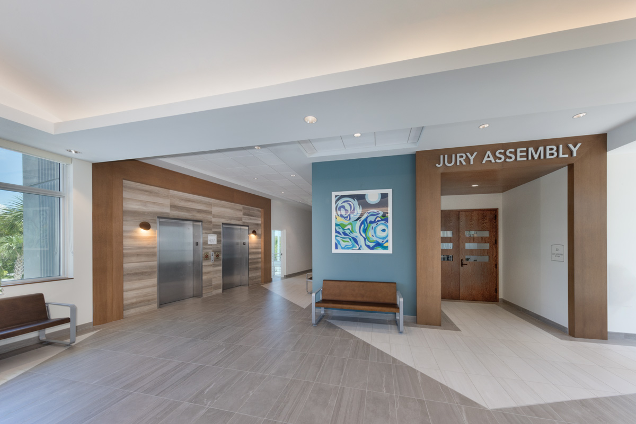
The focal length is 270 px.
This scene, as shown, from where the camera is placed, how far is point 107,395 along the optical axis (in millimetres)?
3000

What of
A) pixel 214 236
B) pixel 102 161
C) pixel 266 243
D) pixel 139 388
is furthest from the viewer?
pixel 266 243

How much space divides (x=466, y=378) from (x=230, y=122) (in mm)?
4447

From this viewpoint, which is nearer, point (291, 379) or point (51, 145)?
point (291, 379)

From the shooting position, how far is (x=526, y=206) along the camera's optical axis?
241 inches

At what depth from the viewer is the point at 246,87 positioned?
333 cm

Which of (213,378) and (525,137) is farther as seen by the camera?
(525,137)

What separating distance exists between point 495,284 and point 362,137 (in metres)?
5.61

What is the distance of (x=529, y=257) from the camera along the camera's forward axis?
5930mm

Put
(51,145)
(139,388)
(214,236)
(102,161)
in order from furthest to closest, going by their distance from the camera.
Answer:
(214,236), (102,161), (51,145), (139,388)

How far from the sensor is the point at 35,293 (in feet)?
14.5

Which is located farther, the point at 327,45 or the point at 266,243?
the point at 266,243

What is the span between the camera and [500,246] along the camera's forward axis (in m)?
7.13

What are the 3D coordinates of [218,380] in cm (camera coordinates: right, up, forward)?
(-123, -209, 329)

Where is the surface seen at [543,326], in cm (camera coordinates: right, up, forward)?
(441, -224, 521)

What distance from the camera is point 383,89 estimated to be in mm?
2787

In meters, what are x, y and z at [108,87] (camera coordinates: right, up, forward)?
(-2.70, 1.60, 3.43)

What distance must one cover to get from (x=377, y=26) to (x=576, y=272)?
5.16 metres

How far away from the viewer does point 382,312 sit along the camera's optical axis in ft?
17.5

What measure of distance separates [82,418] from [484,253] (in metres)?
8.27

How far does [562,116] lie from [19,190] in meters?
8.40

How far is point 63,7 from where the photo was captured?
7.59 ft

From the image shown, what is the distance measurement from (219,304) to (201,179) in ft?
12.0
